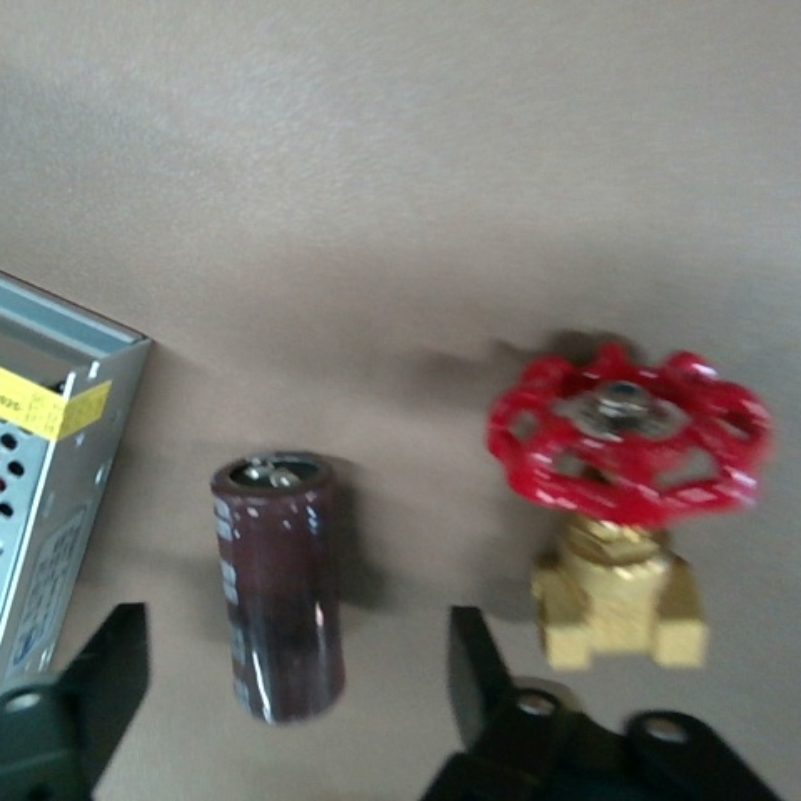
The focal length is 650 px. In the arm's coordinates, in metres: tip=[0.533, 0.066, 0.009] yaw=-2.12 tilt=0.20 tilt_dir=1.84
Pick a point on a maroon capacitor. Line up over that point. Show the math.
Maroon capacitor: pixel (279, 584)
Spot straight below the gripper: (296, 652)
Offset right in the picture ≈ -0.001 m
Offset up in the picture ≈ 0.023 m
Picture right, in the arm's axes = (cos(yaw), sin(yaw)) = (cos(-2.12), sin(-2.12)) = (-0.522, -0.853)
Picture up, in the arm's axes = (-sin(yaw), cos(yaw)) = (0.853, -0.522)
Move = offset right · picture right + offset up · picture up = -0.001 · (-0.522, -0.853) + 0.023 · (0.853, -0.522) = (0.020, -0.011) m
Goal = tip + move = (0.533, 0.066) + (0.020, -0.011) = (0.553, 0.055) m
Distance to move = √(0.020² + (-0.011)²) = 0.023 m
Lined up already (within 0.02 m)? 0.023 ≥ 0.02, so no
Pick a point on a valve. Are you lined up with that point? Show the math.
Valve: pixel (628, 484)
Spot straight below the gripper: (296, 652)
Offset right in the picture ≈ 0.067 m
Offset up in the picture ≈ 0.059 m
Picture right, in the arm's axes = (cos(yaw), sin(yaw)) = (cos(-2.12), sin(-2.12)) = (-0.522, -0.853)
Picture up, in the arm's axes = (-sin(yaw), cos(yaw)) = (0.853, -0.522)
Move = offset right · picture right + offset up · picture up = 0.067 · (-0.522, -0.853) + 0.059 · (0.853, -0.522) = (0.015, -0.088) m
Goal = tip + move = (0.533, 0.066) + (0.015, -0.088) = (0.548, -0.022) m
Distance to move = √(0.015² + (-0.088)²) = 0.089 m
Lined up (within 0.02 m)? 0.089 ≥ 0.02, so no
